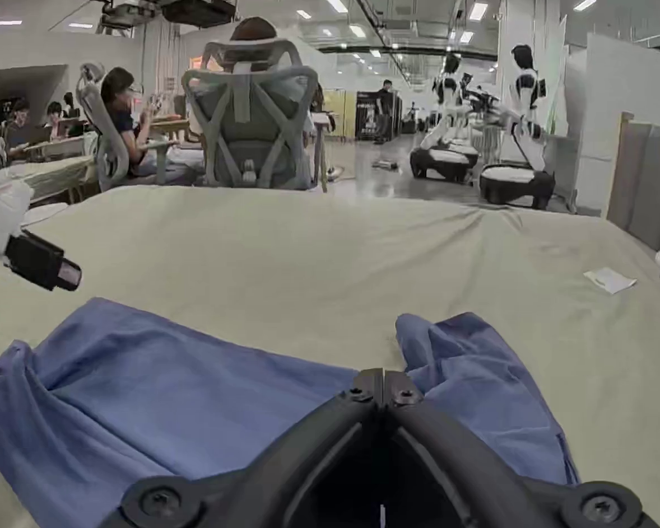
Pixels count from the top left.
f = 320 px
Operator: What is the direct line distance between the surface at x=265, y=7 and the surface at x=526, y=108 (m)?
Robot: 6.827
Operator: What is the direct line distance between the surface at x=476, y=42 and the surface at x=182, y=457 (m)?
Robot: 8.132
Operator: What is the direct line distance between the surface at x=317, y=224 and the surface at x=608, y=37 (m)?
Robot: 3.125
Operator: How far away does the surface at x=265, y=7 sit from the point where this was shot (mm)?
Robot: 5832
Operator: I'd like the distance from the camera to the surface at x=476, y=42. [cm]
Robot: 552.2
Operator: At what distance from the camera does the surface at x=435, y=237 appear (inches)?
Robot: 26.4
